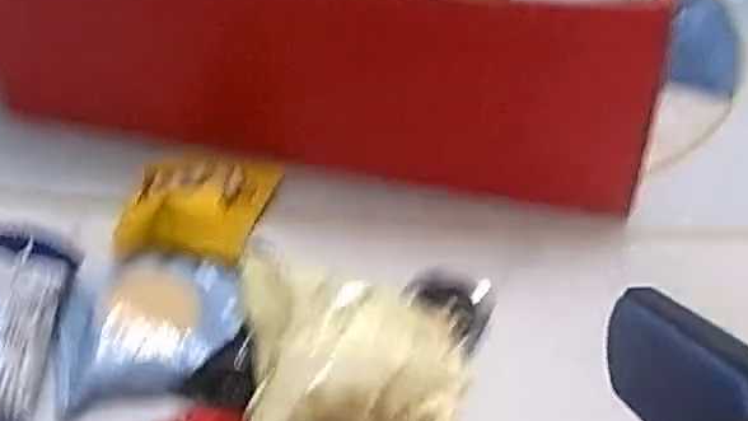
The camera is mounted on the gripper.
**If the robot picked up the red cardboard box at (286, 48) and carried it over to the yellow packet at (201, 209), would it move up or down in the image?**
Down.

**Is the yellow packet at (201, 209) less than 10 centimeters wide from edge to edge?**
Yes.

